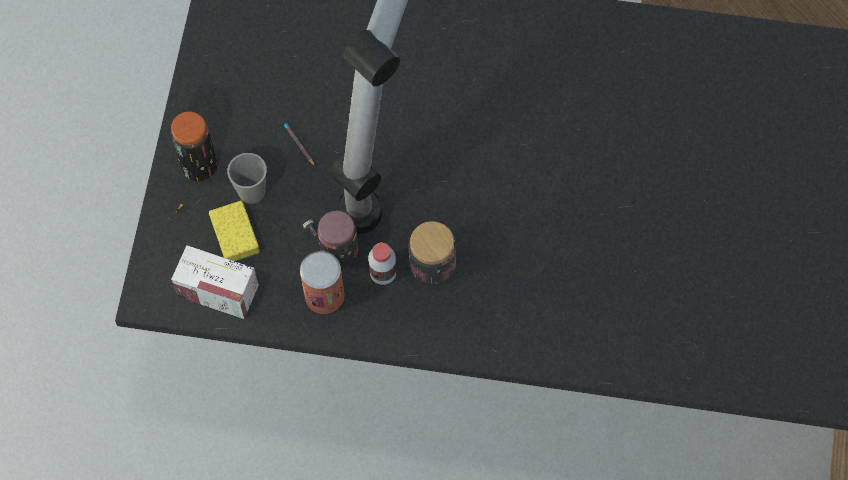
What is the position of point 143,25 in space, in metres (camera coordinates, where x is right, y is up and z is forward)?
(-0.659, 0.504, 4.289)

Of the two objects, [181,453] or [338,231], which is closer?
[338,231]

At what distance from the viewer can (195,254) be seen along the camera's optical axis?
3.011m

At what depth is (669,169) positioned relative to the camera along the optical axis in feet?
10.331

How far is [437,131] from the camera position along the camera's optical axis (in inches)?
125.33

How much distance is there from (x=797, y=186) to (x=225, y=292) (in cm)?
99.3

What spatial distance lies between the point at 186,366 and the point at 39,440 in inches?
13.67

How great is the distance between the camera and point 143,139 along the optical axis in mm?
4170

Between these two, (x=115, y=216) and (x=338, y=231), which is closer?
(x=338, y=231)

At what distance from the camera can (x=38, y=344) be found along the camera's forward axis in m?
3.976

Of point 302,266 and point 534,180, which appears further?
point 534,180

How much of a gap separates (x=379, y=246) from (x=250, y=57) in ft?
1.571

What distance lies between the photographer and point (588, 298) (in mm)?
3056

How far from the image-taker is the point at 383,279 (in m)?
3.050

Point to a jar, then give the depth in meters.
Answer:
(194, 146), 3.027 meters

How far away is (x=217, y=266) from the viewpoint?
3.002 m

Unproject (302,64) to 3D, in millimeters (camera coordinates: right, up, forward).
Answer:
(-216, 311, 3239)

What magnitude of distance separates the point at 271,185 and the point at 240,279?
0.224m
